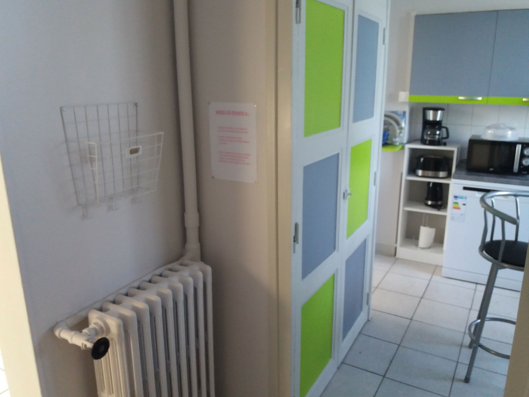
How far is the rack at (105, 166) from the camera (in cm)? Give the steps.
Opposite edges: (111, 103), (111, 209)
Real size ≈ 34.0 cm
Size in pixels = 209 − 103 = 106 px
Focal length ≈ 430 px
Distance = focal length × real size ÷ size in pixels = 430 × 34.0 ÷ 106 = 137.9 cm
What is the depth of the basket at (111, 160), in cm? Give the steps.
Opposite edges: (111, 103), (111, 209)
Real size ≈ 33.8 cm
Size in pixels = 209 − 103 = 106 px
Distance = focal length × real size ÷ size in pixels = 430 × 33.8 ÷ 106 = 137.1 cm
